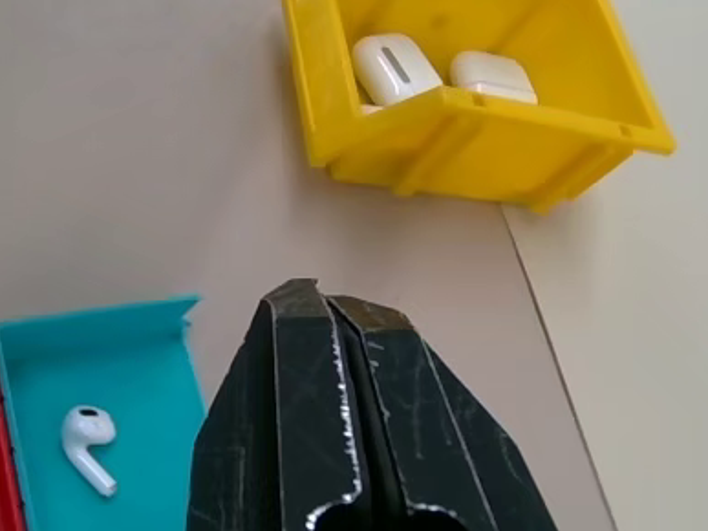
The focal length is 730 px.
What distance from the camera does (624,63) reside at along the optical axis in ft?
1.250

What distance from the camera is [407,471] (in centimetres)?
6.2

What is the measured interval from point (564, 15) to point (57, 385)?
324mm

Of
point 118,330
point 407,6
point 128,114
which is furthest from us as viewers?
point 407,6

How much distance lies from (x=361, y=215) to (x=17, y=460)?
196mm

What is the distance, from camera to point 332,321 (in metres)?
0.076

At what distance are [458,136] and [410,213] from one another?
56mm

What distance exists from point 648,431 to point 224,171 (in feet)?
0.781

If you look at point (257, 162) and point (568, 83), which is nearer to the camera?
point (257, 162)

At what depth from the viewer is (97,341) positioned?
245 mm

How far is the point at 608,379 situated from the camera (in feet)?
1.216

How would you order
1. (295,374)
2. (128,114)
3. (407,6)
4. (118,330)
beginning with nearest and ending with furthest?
(295,374), (118,330), (128,114), (407,6)

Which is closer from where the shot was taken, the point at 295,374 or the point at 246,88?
the point at 295,374

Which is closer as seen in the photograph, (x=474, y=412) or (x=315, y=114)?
(x=474, y=412)

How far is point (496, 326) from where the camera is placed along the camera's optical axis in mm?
353

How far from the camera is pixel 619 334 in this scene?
0.390 meters

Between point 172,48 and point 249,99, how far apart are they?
0.044 m

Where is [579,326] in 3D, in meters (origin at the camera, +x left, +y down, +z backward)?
(-0.112, 0.031, -0.379)

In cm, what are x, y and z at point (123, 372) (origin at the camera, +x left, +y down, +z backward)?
(8.2, 3.8, -25.0)

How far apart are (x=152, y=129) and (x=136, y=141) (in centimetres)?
1.1

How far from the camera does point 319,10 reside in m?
0.342

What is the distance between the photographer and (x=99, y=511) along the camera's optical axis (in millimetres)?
225

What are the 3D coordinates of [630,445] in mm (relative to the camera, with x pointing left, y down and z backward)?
(-129, 85, -356)
